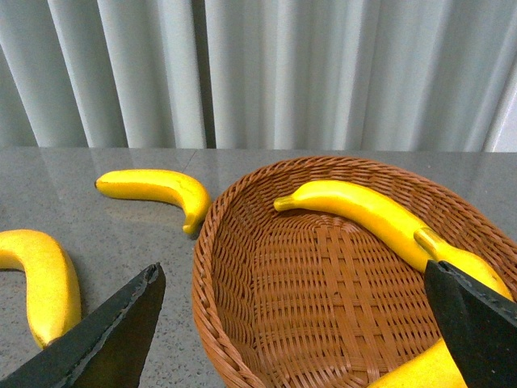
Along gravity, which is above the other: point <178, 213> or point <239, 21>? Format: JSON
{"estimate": "point <239, 21>"}
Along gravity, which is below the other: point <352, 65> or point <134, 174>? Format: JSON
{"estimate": "point <134, 174>"}
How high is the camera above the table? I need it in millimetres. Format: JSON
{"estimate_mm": 230}
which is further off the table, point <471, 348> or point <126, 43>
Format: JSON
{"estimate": "point <126, 43>"}
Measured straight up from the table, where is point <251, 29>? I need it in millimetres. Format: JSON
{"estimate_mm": 206}
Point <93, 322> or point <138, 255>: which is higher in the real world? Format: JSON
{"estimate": "point <93, 322>"}
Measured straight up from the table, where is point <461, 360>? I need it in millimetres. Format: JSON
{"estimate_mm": 148}
